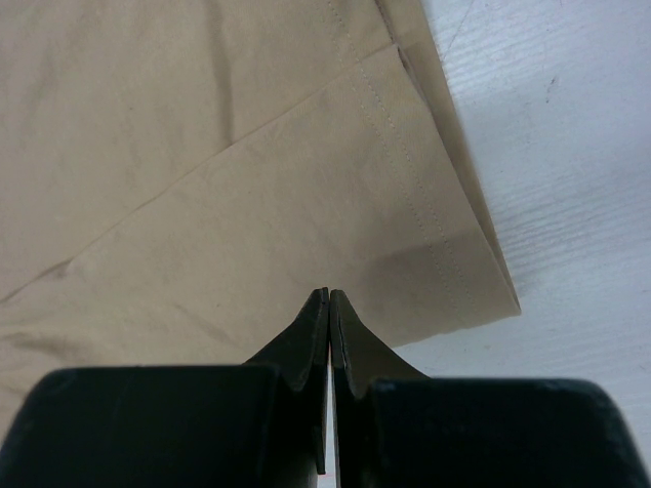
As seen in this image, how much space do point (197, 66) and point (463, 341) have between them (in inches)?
6.84

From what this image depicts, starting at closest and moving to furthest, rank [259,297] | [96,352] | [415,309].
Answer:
[415,309], [259,297], [96,352]

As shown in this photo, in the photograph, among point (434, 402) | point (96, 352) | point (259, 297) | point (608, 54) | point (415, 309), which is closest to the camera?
point (434, 402)

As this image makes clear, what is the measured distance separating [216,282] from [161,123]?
82mm

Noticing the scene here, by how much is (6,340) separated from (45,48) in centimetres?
19.3

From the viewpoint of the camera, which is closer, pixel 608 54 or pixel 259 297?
pixel 608 54

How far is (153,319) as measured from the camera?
0.230 meters

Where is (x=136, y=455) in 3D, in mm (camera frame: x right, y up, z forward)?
(-14, -16, 30)

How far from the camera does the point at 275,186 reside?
0.613ft

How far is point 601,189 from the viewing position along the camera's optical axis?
15.1 centimetres

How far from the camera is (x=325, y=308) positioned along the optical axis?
0.122 metres

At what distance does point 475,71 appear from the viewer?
0.152m

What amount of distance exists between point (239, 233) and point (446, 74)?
4.57 inches

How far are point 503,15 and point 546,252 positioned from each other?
92 mm

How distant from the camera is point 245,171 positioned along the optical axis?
189mm

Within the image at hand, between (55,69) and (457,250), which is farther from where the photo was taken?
(55,69)

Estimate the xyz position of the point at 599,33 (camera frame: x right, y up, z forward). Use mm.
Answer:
(95, 73, 138)

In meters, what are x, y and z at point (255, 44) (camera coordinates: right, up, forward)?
(-0.030, 0.084, 0.172)

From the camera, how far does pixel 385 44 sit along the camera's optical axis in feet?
0.517

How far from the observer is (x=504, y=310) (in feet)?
0.570

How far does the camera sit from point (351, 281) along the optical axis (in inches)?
7.48

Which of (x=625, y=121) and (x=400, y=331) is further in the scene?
(x=400, y=331)

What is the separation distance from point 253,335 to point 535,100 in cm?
16.8
